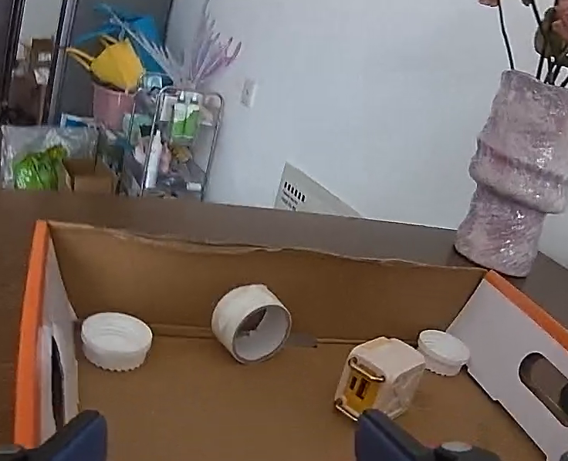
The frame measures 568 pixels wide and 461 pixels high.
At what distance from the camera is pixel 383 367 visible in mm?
310

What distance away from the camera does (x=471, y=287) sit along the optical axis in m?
0.428

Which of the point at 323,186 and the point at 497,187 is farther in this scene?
the point at 323,186

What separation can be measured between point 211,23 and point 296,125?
3.097 ft

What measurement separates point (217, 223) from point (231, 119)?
1.510 meters

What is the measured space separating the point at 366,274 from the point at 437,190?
79.2 cm

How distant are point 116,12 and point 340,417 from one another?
110.44 inches

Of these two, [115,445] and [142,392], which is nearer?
[115,445]

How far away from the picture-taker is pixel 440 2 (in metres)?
1.139

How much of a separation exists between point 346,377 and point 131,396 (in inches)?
4.78

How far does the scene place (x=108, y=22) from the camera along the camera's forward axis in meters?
2.611

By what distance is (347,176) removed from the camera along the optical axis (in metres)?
1.403

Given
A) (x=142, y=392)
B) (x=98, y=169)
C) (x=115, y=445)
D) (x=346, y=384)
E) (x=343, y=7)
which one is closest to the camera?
(x=115, y=445)

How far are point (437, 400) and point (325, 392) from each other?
8.2cm

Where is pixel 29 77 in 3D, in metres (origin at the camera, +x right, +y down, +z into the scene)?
(-1.768, -1.117, 3.706)

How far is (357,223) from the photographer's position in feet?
2.311

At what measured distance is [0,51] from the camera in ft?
13.025

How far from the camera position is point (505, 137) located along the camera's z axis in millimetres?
640

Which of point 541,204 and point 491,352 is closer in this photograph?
point 491,352

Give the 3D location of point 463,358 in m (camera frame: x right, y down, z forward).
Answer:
(0.131, 0.090, 0.395)

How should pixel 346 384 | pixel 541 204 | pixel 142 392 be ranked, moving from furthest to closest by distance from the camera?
pixel 541 204 > pixel 346 384 > pixel 142 392

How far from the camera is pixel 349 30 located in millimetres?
1433

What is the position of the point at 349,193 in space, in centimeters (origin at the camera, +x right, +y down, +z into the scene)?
(15.9, -8.9, 138.7)
